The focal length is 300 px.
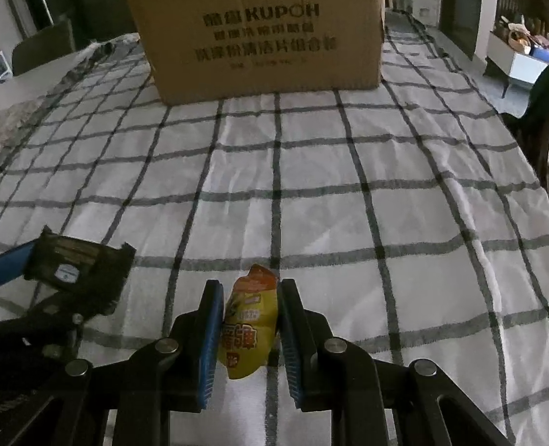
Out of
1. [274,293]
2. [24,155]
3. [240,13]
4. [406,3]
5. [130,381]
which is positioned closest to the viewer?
[130,381]

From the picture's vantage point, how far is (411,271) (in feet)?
0.516

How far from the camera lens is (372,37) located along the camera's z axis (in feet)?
0.752

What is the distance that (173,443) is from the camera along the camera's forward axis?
4.30 inches

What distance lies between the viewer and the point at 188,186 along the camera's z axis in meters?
0.215

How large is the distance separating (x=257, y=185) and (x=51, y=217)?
0.597 feet

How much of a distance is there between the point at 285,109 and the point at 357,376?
247 mm

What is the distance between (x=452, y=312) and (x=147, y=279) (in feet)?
0.576

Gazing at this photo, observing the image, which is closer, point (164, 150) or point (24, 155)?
point (164, 150)

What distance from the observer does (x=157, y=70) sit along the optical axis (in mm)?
256

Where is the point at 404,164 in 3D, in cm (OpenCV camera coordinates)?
(9.7, -4.2, 20.8)

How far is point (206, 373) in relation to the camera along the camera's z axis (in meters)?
0.070

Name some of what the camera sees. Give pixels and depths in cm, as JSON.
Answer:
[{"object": "large brown cardboard box", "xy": [265, 26], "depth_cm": 22.5}, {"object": "small yellow snack packet", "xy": [248, 325], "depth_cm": 10.0}]

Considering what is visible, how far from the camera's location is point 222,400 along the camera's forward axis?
0.123 metres

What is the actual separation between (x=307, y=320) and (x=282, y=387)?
0.060m

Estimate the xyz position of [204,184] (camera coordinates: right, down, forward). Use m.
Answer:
(-0.051, -0.028, 0.214)

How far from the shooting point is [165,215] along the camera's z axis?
0.654 ft

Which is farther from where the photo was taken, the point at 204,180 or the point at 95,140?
the point at 95,140
